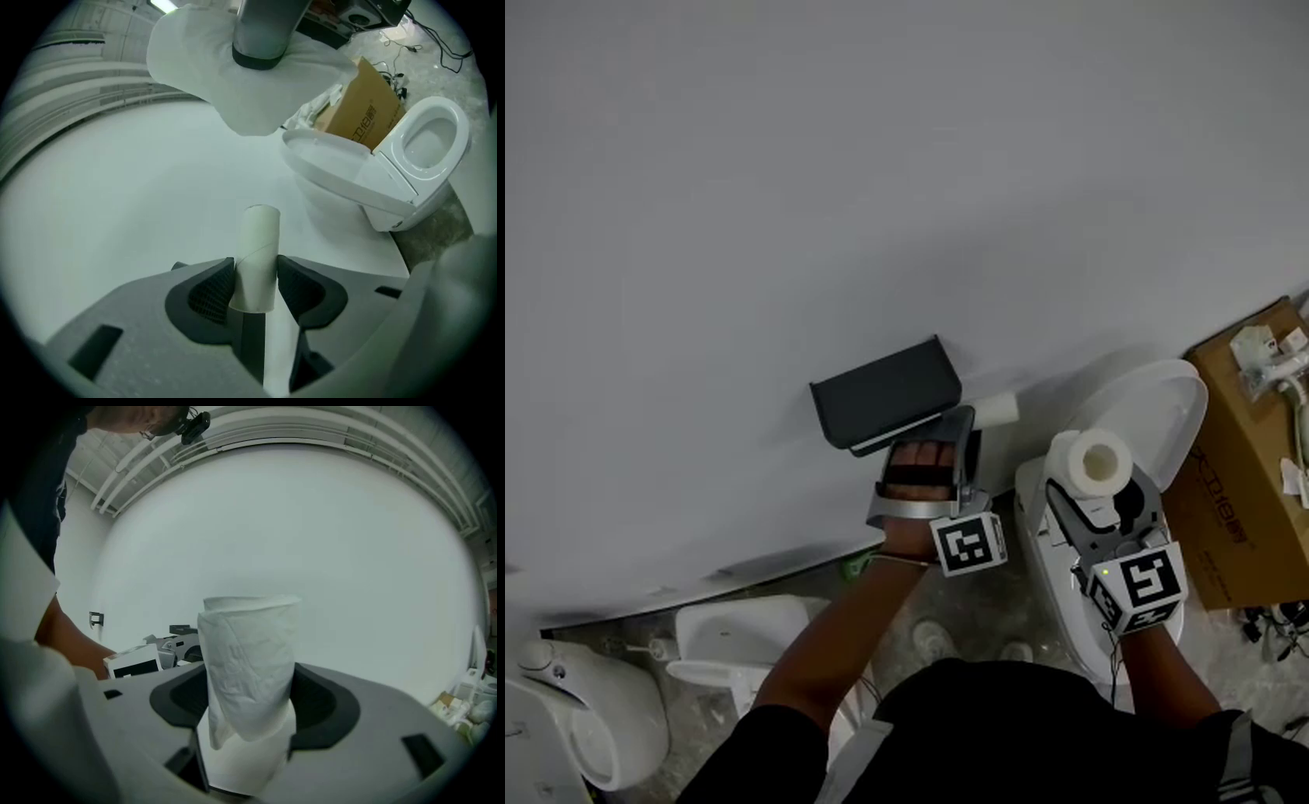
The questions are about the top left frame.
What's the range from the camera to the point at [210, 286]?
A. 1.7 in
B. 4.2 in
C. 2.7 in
C.
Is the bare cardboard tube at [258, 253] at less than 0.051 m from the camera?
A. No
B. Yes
A.
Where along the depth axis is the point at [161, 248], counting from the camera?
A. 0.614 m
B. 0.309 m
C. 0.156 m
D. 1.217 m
C.
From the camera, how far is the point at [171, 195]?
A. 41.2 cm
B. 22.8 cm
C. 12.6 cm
B.
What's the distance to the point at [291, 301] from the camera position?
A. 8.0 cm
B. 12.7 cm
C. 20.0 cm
A.
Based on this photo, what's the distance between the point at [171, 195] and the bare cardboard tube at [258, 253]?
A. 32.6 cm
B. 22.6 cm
B.
